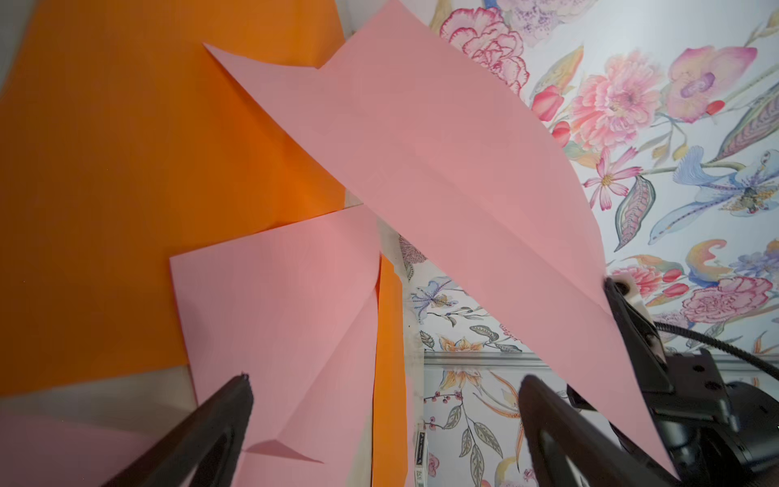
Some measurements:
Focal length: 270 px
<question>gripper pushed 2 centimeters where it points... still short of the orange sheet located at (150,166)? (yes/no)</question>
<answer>yes</answer>
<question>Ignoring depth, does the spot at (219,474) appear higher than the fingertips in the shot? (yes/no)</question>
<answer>no</answer>
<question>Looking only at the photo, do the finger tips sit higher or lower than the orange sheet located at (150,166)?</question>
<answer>lower</answer>
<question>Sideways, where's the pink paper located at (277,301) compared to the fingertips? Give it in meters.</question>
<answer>left: 0.06 meters</answer>
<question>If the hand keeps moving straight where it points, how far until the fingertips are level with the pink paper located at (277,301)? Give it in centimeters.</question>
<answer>approx. 6 centimeters</answer>
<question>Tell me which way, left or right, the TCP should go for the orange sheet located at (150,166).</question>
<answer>left</answer>
